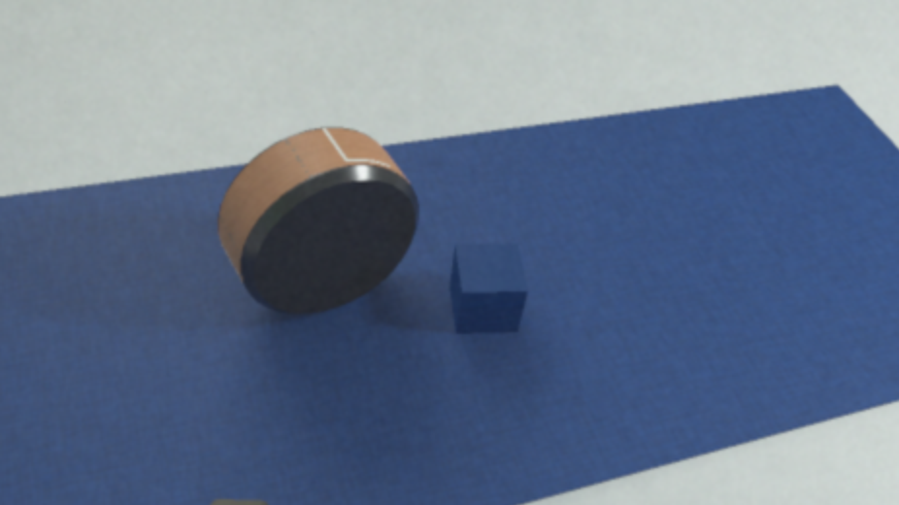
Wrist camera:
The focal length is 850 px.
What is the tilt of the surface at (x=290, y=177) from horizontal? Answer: 22°.
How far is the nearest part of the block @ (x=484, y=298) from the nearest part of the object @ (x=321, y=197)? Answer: 19 mm.
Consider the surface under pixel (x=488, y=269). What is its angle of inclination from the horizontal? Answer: 0°.
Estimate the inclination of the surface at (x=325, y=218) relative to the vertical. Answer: 0°.
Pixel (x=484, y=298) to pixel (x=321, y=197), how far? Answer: 88 mm.
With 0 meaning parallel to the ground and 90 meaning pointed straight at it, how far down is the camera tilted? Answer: 46°.
